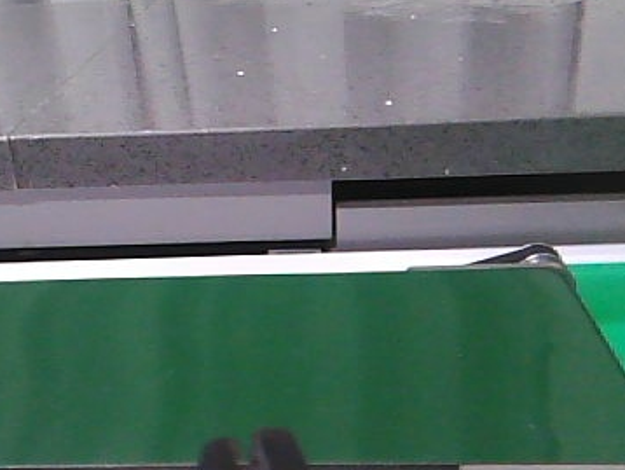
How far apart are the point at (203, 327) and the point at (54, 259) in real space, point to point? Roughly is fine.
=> 11 inches
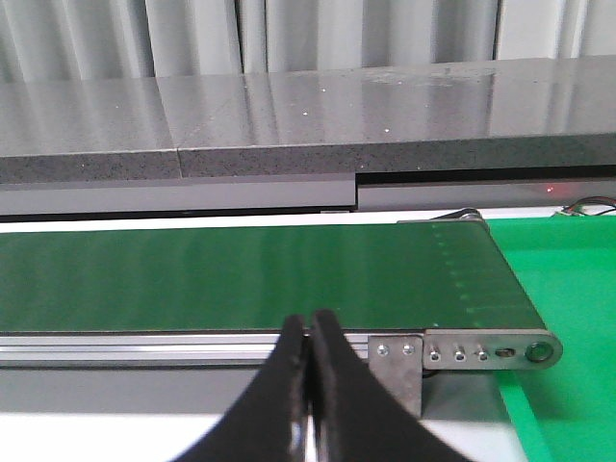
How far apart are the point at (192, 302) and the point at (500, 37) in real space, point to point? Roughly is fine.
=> 42 inches
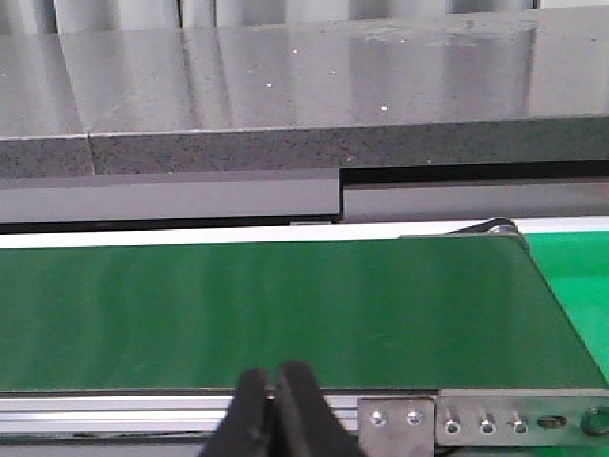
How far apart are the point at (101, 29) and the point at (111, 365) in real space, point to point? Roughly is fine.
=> 41 inches
